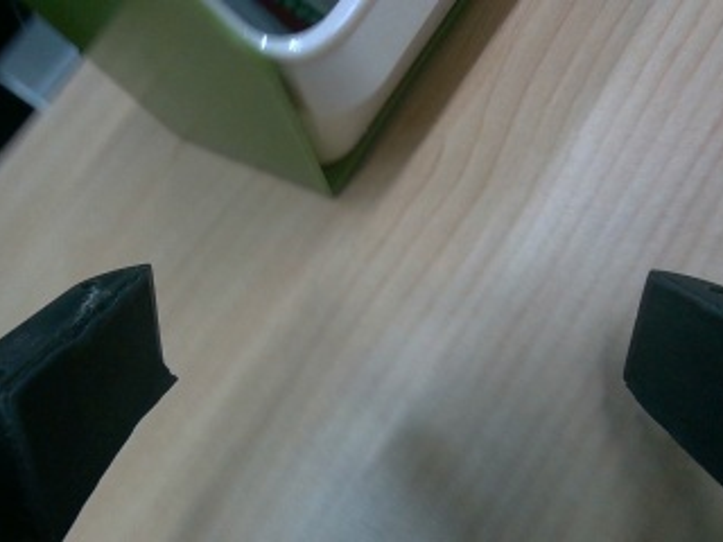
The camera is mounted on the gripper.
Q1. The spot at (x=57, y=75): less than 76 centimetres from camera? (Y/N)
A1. N

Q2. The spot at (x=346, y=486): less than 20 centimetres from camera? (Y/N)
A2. Y

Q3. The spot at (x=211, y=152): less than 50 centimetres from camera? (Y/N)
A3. Y

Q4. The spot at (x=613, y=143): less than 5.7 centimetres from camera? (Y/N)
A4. N

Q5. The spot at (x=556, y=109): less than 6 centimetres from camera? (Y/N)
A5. N

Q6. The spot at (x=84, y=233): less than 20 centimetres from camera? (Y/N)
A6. N

